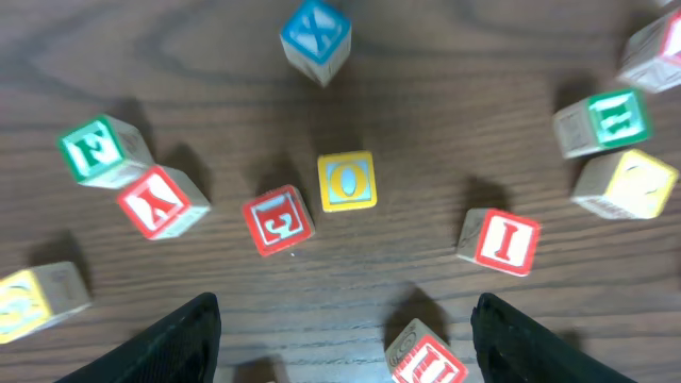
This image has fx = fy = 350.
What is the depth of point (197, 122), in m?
0.218
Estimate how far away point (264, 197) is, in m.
0.185
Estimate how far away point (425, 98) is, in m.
0.220
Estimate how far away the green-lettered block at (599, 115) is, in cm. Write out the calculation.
Physical span ≈ 3.0 cm
Endpoints: (595, 96), (607, 149)
Apparent span = √((607 - 595)² + (149 - 96)²) = 54 px
Depth = focal length · physical span / apparent span = 350 · 3.0 / 54 = 19.4 cm
